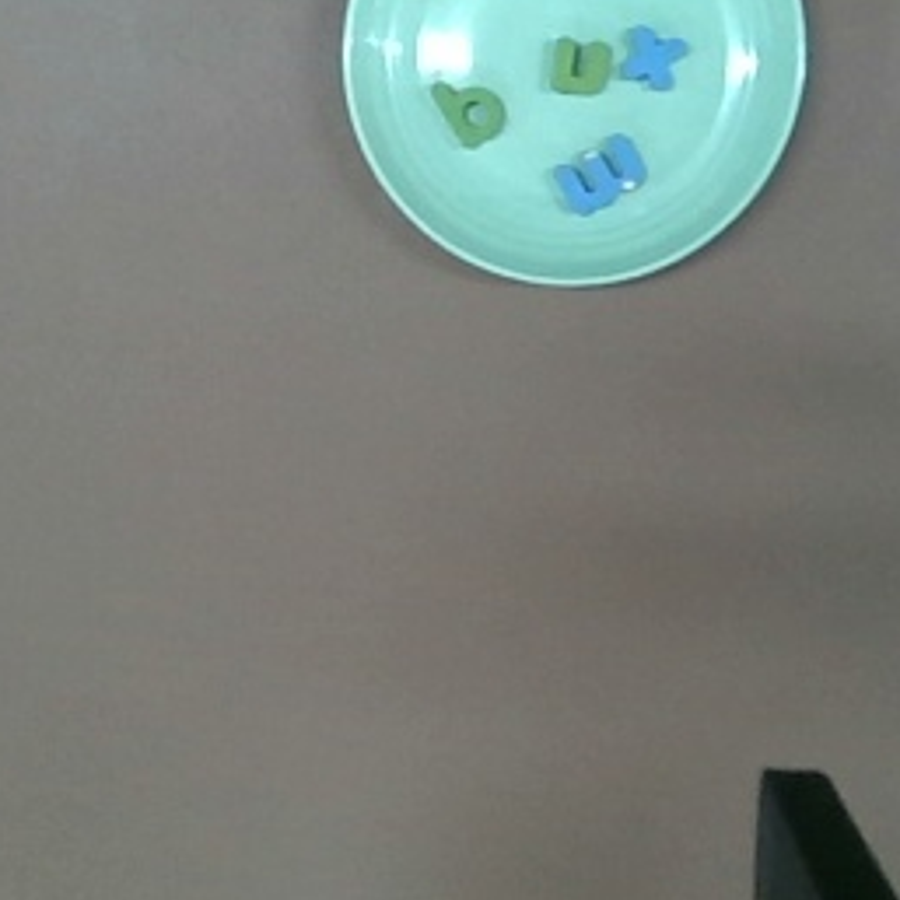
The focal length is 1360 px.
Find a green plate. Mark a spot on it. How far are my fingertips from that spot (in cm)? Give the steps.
Where the fingertips would meet: at (356, 847), depth ≈ 16.4 cm
Green plate: at (576, 19), depth ≈ 60.5 cm
Forward = object depth − fingertip depth = 60.5 − 16.4 = 44.1 cm
Right of the fingertips ≈ 7.0 cm
Down from the fingertips ≈ -20.2 cm
Straight-line distance = √(forward² + right² + down²) = √(44.1² + 7.0² + (-20.2)²) = 49.0 cm
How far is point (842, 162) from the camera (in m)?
0.613
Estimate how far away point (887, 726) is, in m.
0.645
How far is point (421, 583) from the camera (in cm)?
64.5
